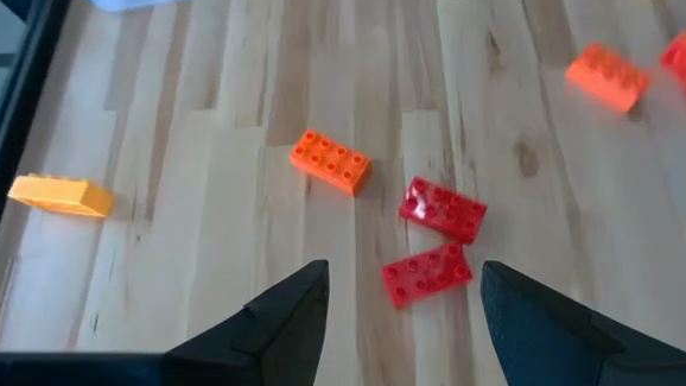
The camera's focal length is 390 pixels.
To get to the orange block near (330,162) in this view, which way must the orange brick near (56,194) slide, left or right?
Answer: Right
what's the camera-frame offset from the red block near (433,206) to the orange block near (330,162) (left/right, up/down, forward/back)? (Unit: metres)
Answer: 0.084 m to the left, 0.037 m up, 0.018 m forward
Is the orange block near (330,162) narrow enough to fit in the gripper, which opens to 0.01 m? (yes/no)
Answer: No
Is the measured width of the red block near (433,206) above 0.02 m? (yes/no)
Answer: Yes
